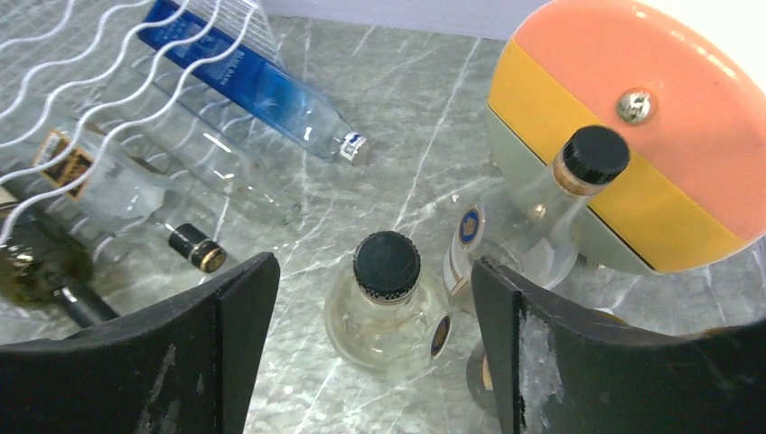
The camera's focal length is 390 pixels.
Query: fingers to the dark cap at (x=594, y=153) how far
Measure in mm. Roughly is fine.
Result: Roughly 117mm.
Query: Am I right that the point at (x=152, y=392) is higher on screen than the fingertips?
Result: No.
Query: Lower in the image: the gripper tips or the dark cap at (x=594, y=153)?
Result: The gripper tips.
